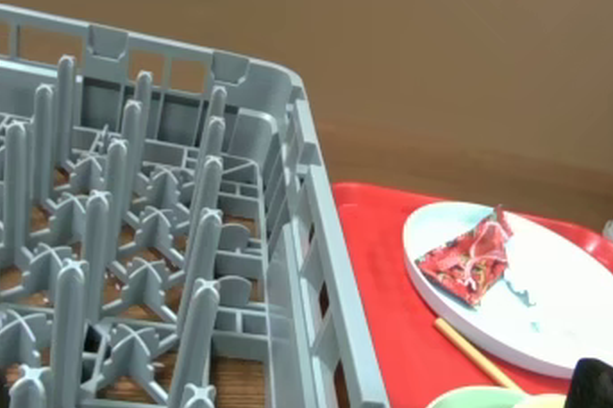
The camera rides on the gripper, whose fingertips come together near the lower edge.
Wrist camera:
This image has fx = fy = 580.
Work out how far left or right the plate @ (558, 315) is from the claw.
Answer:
It comes to 20.0 centimetres right.
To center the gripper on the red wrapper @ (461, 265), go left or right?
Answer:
Right, I think.
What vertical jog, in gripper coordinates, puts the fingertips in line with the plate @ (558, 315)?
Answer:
For the arm to point straight at the plate @ (558, 315), its up/down shift in the tool frame is 20.2 centimetres down.
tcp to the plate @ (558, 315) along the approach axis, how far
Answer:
It's 26.9 centimetres.
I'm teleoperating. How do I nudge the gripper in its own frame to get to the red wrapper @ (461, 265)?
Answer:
You'd move 13.1 centimetres right, 17.5 centimetres down and 29.4 centimetres forward.
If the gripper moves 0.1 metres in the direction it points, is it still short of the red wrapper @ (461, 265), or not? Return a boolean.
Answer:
True
